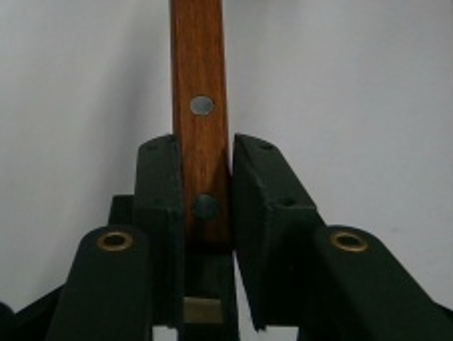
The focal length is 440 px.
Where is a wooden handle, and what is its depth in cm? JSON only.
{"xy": [199, 107], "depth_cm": 9.7}
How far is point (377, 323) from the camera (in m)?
0.050
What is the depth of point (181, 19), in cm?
10.7
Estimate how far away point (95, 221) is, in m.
0.154
